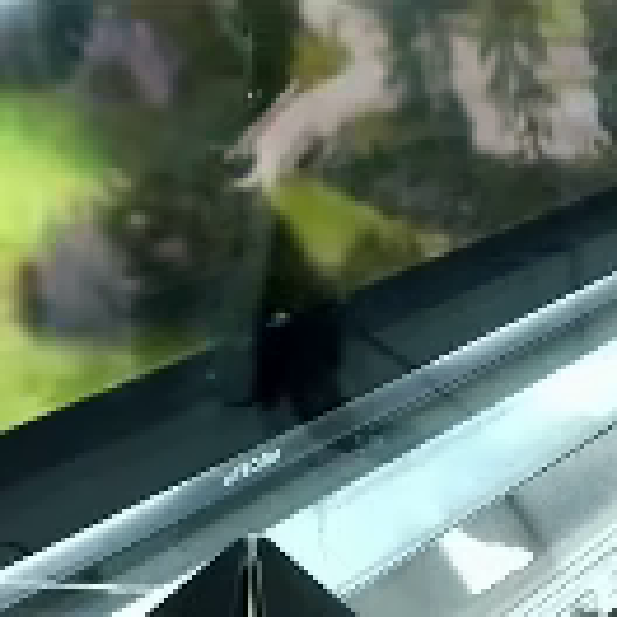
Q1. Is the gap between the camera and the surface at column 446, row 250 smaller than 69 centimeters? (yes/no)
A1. yes

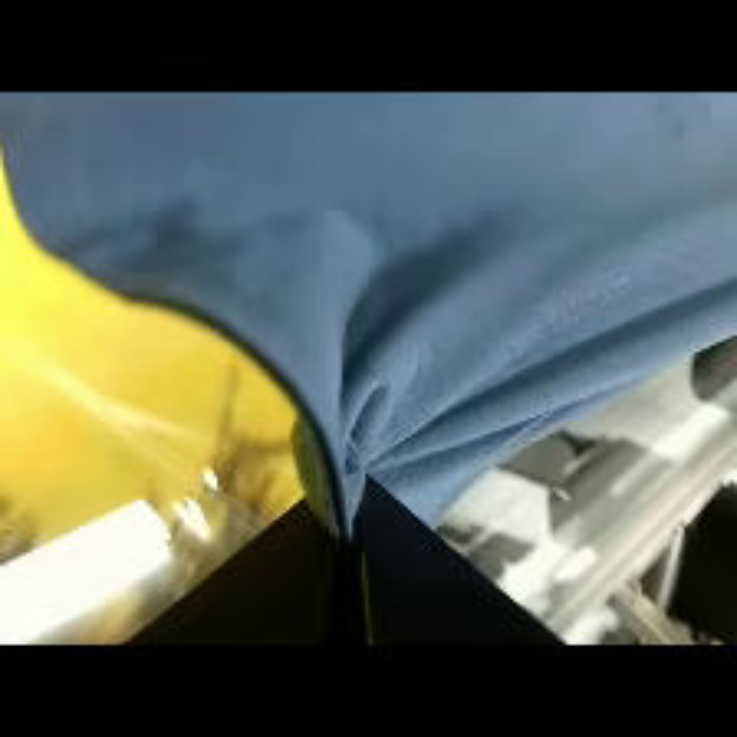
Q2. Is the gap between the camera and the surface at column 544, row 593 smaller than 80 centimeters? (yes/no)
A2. yes

